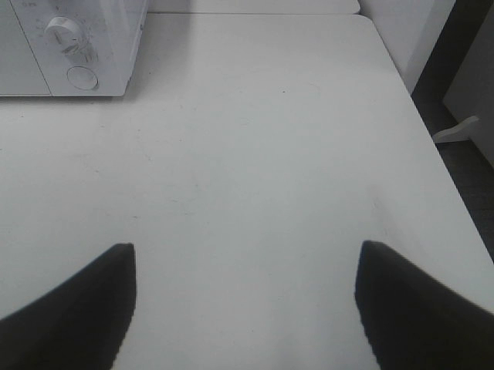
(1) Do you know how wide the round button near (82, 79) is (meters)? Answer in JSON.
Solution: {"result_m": 0.036}
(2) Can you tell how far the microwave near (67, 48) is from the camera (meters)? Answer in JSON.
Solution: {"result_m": 0.433}
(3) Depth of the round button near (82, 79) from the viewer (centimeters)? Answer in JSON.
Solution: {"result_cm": 48.5}
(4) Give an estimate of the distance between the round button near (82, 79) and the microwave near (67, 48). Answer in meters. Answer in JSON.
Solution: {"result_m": 0.057}
